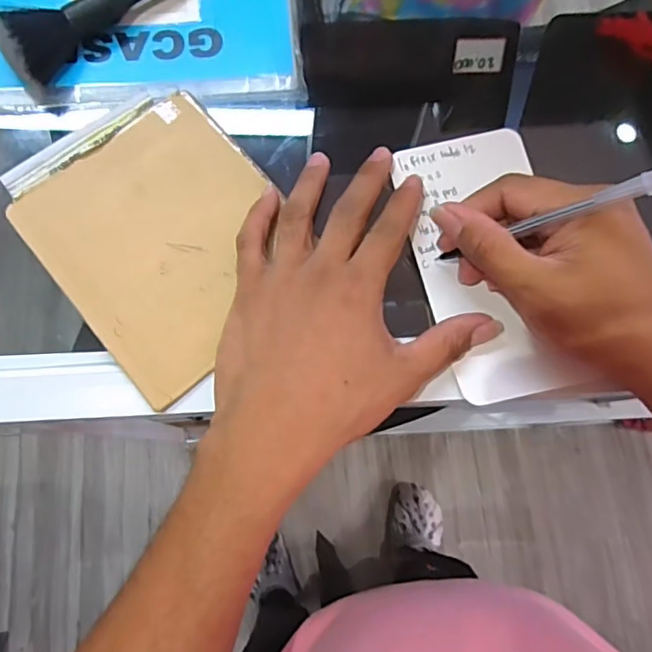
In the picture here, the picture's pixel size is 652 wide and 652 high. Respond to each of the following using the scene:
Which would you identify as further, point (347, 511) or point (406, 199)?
point (347, 511)

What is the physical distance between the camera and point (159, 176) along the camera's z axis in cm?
34.0

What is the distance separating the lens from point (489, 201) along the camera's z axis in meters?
0.307

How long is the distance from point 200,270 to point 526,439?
1.198 metres

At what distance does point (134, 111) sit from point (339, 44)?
19.2 centimetres

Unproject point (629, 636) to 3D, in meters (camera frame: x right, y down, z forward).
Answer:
(0.631, 0.648, 1.292)

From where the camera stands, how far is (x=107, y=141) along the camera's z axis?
336 mm

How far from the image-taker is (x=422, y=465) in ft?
4.405

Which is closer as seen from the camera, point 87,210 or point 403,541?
point 87,210

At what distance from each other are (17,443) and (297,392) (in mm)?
1221

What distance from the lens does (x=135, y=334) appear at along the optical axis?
12.39 inches

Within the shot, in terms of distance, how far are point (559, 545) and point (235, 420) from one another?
125.6 cm

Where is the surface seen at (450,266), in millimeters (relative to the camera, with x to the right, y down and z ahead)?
(73, -36, 345)

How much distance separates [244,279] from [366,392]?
0.091m

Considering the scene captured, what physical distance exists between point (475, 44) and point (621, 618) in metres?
1.297

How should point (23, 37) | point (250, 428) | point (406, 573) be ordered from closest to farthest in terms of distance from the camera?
point (250, 428), point (23, 37), point (406, 573)

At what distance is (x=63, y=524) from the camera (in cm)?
123.1

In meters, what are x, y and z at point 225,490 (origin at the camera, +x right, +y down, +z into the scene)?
(-0.047, 0.076, 0.266)

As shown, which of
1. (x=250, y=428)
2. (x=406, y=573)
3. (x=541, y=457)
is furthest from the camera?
(x=541, y=457)

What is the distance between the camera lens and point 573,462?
1341 mm

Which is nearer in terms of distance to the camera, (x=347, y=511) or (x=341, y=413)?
(x=341, y=413)

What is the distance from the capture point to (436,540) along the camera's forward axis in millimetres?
1281

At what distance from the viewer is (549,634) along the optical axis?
1.065 feet
